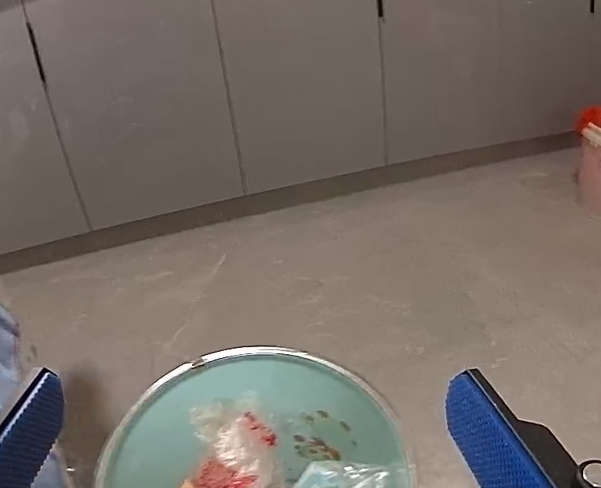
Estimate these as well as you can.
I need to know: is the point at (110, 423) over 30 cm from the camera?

yes

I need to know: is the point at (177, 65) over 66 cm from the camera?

yes

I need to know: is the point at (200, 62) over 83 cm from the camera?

yes

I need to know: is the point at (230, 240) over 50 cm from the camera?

yes

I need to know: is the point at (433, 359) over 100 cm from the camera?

no

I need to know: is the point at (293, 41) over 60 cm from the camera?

yes

